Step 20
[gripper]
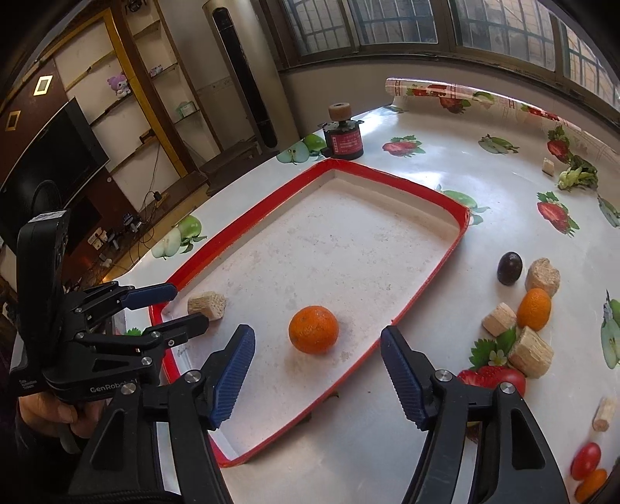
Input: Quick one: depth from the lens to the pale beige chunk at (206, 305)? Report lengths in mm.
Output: 204 mm
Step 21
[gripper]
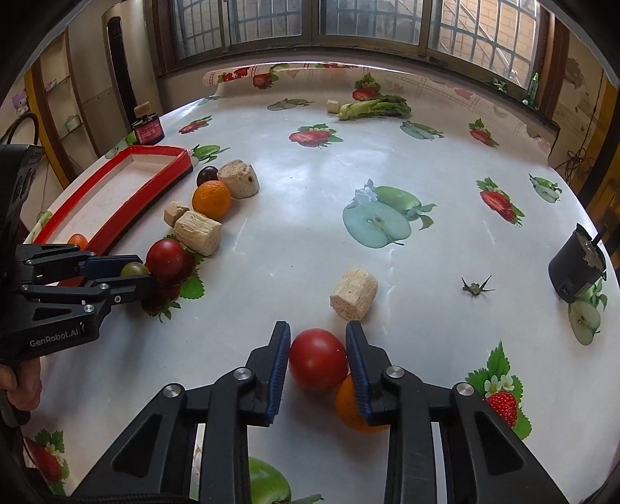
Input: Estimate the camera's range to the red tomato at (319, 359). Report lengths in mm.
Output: 107 mm
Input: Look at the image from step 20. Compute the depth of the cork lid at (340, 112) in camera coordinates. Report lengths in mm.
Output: 296 mm
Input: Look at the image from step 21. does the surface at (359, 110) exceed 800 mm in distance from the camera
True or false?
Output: False
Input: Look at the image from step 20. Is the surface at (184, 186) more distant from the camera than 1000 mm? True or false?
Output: True
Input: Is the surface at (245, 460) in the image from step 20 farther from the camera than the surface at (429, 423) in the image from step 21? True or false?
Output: True
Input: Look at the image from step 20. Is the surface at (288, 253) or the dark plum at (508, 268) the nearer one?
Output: The dark plum at (508, 268)
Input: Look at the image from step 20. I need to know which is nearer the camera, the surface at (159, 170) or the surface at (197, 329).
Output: The surface at (197, 329)
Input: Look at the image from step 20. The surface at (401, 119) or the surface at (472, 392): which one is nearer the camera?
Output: The surface at (472, 392)
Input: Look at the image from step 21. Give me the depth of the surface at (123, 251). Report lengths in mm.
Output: 182 mm
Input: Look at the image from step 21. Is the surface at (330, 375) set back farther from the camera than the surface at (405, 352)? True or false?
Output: False
